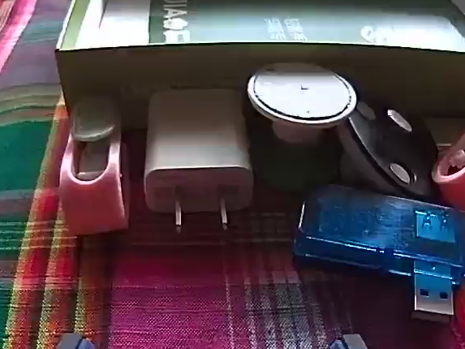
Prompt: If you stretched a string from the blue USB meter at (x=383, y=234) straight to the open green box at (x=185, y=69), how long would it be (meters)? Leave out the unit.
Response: 0.085

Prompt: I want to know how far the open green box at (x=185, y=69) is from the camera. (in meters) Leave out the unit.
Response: 0.165

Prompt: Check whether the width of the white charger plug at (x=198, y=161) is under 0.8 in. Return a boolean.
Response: false

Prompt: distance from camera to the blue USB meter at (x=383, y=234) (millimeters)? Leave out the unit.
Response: 136

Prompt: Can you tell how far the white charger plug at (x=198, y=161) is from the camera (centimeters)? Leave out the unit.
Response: 14.7

